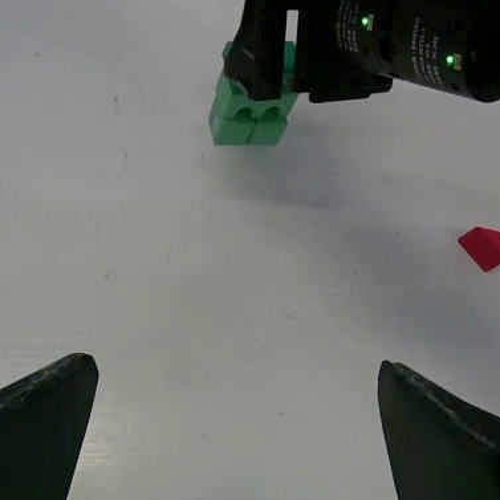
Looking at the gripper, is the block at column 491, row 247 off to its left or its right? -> Right.
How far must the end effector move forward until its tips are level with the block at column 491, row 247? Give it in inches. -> Around 10.5 inches.
